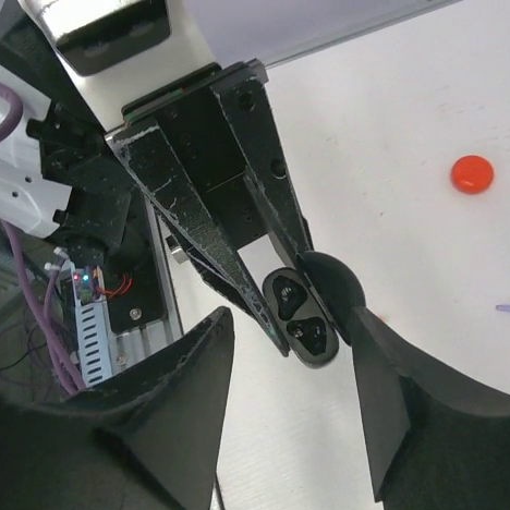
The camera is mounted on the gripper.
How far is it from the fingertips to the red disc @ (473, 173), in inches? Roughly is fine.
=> 17
